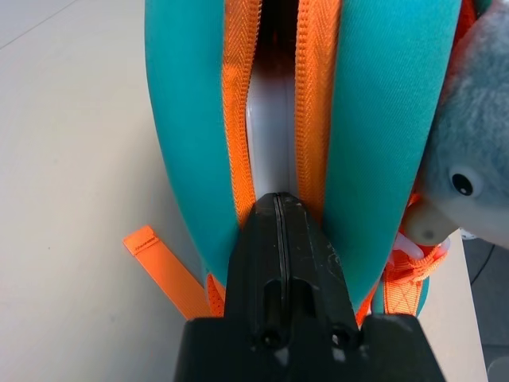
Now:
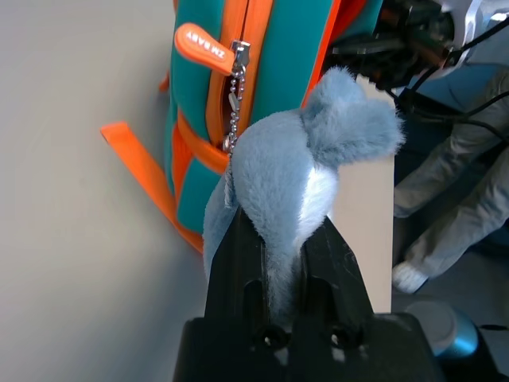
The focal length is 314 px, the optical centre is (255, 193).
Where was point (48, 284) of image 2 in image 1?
out of view
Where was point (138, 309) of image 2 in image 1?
out of view
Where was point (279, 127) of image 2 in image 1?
moved
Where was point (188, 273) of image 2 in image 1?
out of view
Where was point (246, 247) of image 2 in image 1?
on the gripper
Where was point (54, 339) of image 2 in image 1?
out of view
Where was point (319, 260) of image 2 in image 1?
on the gripper
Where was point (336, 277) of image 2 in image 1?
on the gripper
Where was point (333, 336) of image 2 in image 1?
on the gripper
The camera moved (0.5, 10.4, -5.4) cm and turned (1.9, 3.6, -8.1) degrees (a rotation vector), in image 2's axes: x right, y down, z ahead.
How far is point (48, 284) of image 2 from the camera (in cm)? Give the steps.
Match in image 1: out of view, so can't triangulate
Depth by eye ≈ 19.8 cm
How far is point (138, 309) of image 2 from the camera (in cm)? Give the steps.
Match in image 1: out of view, so can't triangulate
Depth by eye ≈ 20.6 cm
